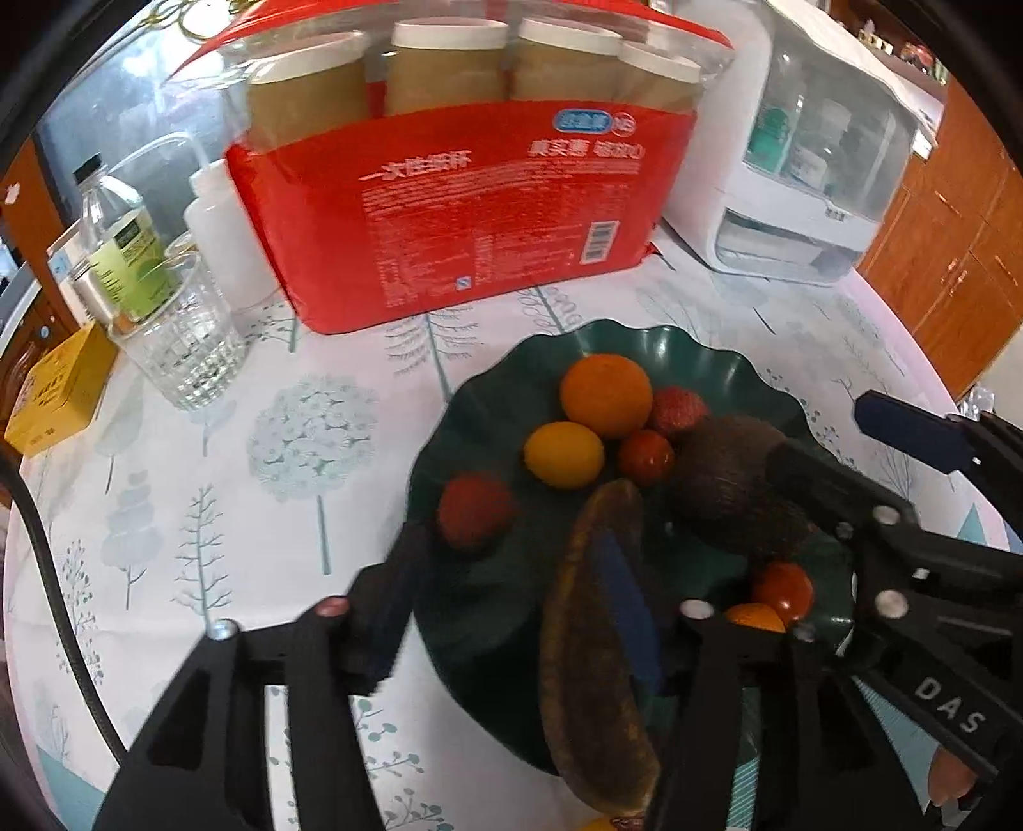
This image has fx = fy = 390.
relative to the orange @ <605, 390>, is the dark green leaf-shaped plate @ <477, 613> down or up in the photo Down.
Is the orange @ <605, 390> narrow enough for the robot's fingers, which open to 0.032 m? No.
